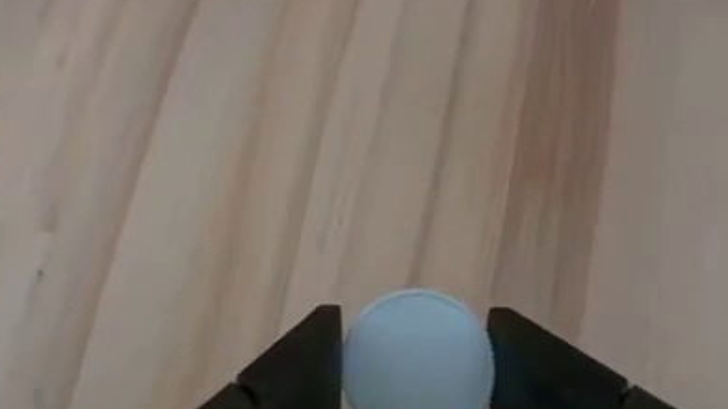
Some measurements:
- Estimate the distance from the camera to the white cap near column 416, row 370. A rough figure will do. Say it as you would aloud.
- Four inches
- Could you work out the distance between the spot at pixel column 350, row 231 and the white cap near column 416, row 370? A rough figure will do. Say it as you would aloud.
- Three inches
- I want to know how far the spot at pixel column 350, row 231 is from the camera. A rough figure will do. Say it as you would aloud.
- Seven inches
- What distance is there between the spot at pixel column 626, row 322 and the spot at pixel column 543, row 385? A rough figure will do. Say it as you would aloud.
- Four inches
